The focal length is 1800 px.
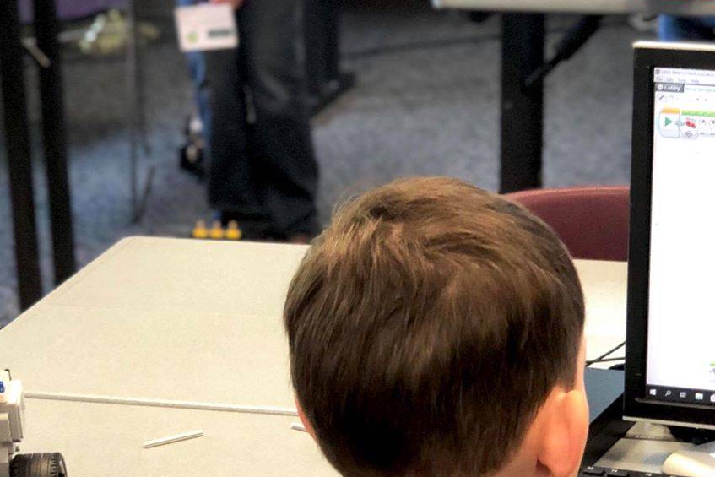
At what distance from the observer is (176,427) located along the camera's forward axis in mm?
1568

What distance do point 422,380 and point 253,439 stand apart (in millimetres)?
644

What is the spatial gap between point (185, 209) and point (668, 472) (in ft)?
10.2

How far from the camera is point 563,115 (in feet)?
16.9

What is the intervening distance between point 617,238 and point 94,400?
683mm

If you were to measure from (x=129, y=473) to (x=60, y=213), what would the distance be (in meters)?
2.47

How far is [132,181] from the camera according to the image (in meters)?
4.45

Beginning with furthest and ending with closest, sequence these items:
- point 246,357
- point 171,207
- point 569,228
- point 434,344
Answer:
point 171,207
point 569,228
point 246,357
point 434,344

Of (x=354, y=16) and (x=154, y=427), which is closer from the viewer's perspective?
(x=154, y=427)

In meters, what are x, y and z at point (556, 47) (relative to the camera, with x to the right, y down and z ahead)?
(0.37, -0.35, 3.32)

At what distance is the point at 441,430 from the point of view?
923 mm

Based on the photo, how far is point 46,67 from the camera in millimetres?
3826

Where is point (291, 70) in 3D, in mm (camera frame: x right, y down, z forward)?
(-144, -369, 3997)

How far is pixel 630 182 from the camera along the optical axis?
1.41 metres

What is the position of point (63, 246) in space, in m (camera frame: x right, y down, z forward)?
(-0.64, 0.02, 3.93)

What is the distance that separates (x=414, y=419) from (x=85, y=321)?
0.97 meters

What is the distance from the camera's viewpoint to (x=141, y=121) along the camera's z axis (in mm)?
5160

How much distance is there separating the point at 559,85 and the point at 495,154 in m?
0.81

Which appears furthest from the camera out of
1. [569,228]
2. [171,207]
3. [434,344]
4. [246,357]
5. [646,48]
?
[171,207]

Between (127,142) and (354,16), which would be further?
(354,16)

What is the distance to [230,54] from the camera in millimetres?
3950

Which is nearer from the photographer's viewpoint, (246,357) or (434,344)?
(434,344)

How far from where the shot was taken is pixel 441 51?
5917mm
